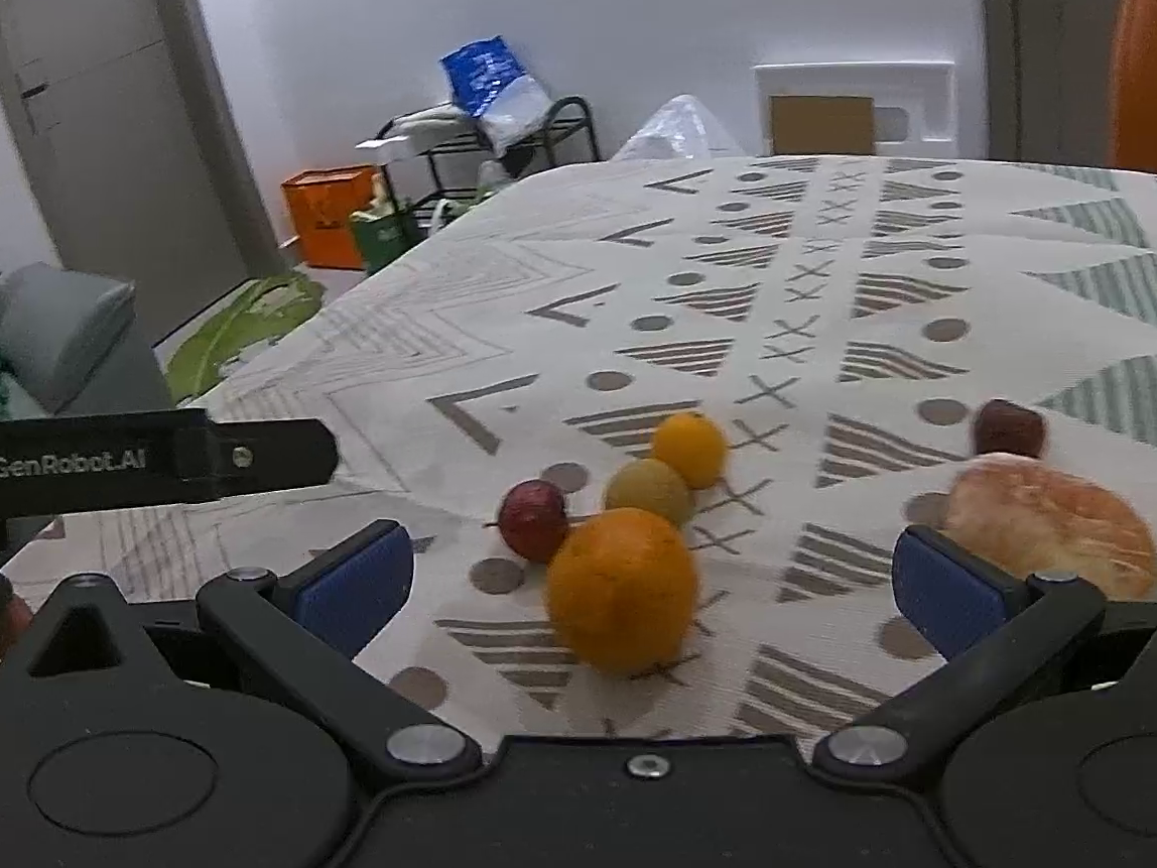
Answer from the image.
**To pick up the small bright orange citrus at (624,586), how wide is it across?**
0.038 m

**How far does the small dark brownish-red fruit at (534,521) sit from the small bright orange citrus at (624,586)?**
0.055 m

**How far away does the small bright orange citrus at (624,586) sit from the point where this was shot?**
0.176 m

